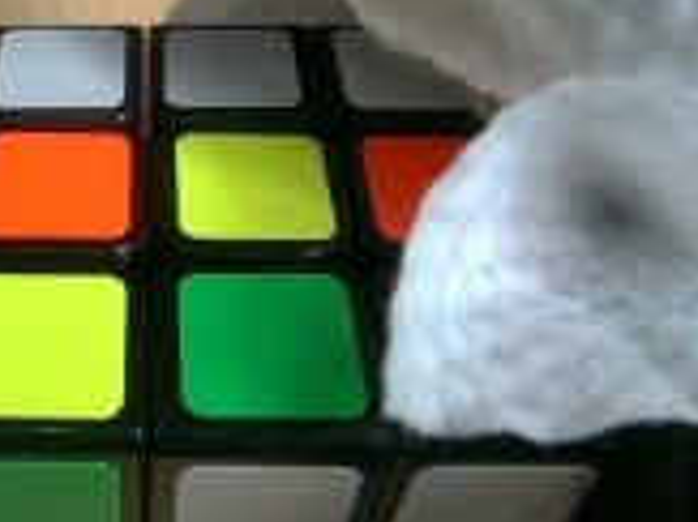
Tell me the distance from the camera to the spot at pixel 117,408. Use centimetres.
Roughly 7.3cm.
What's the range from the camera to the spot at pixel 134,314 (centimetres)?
Roughly 8.0cm.
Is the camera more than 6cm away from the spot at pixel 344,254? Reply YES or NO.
YES.
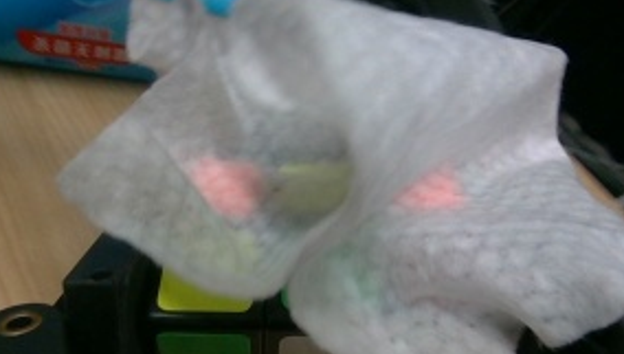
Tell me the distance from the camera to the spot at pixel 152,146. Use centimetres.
Roughly 7.7cm.
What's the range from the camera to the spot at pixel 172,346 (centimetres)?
Roughly 7.8cm.
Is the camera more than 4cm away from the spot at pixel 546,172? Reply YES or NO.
YES.
